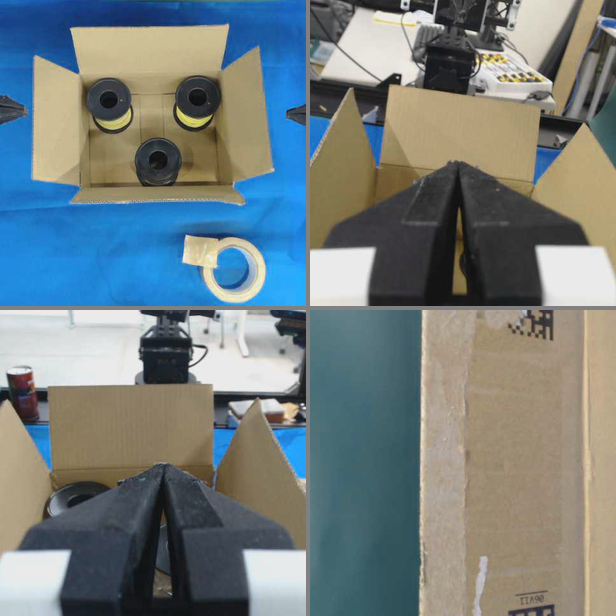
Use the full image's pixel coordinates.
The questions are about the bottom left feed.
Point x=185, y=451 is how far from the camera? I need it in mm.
roughly 485 mm

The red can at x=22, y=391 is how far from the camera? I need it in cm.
roughly 70.0 cm

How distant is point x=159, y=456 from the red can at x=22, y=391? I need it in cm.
roughly 33.5 cm

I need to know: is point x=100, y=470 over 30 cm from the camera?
yes

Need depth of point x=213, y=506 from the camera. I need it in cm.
roughly 9.6 cm

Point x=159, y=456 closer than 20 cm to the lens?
no

